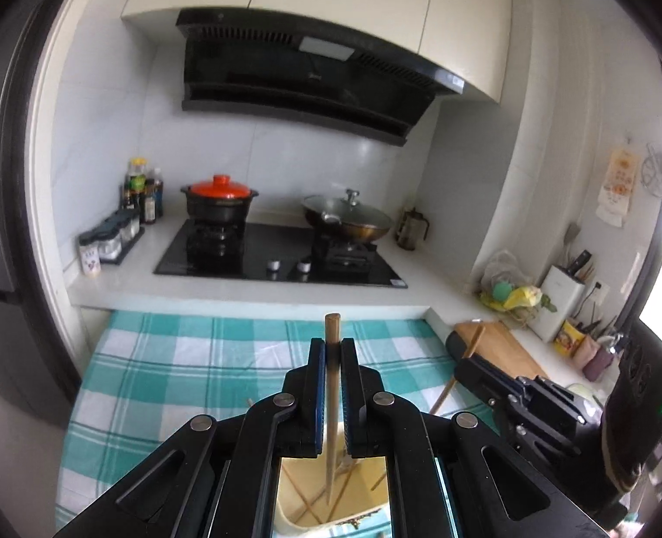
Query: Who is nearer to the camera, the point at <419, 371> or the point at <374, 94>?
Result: The point at <419, 371> is closest.
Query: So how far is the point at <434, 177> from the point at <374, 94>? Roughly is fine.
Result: It comes to 48cm.
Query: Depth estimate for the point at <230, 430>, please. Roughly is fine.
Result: It's 7cm away.
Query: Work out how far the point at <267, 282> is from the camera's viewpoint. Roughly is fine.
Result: Around 69cm.
